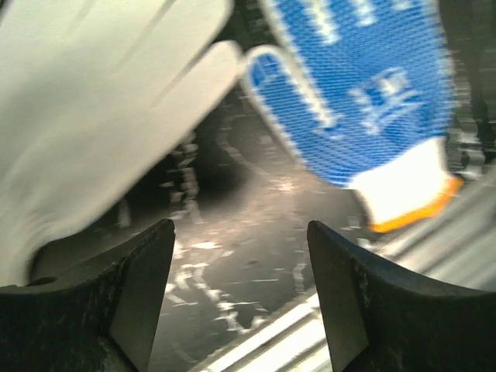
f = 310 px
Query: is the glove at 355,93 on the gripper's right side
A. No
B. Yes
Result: B. Yes
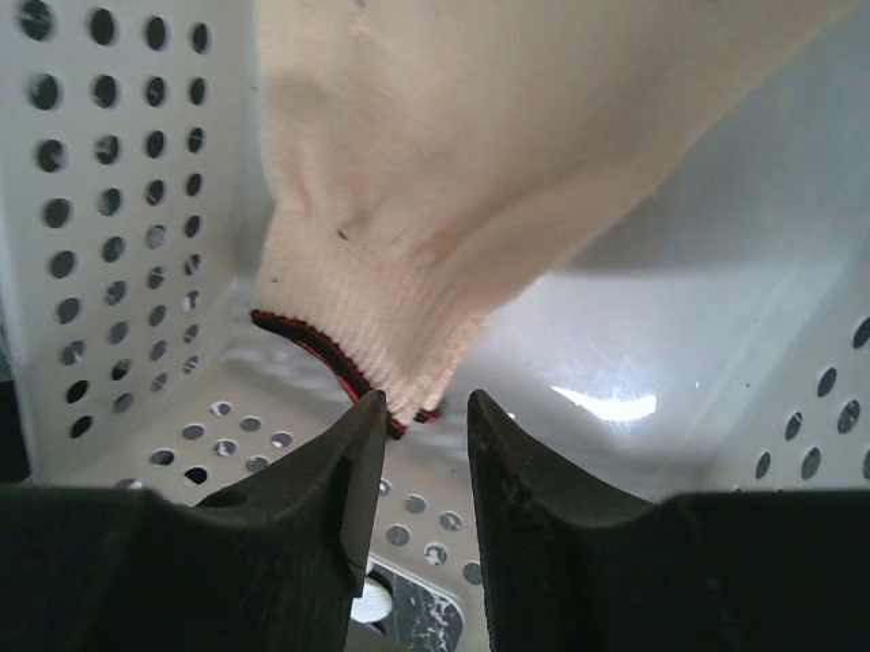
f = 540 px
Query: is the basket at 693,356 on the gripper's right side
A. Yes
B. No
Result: A. Yes
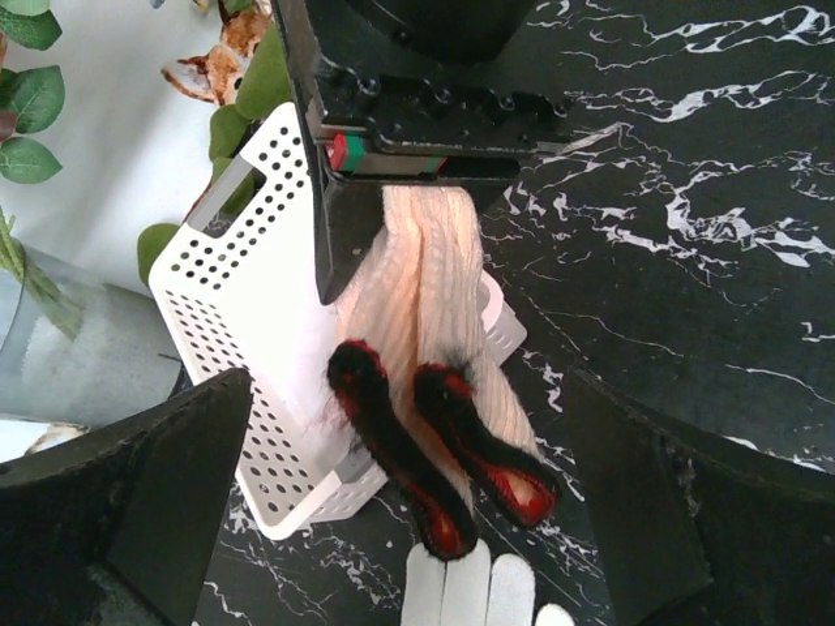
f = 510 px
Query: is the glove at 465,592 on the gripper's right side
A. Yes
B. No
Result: A. Yes
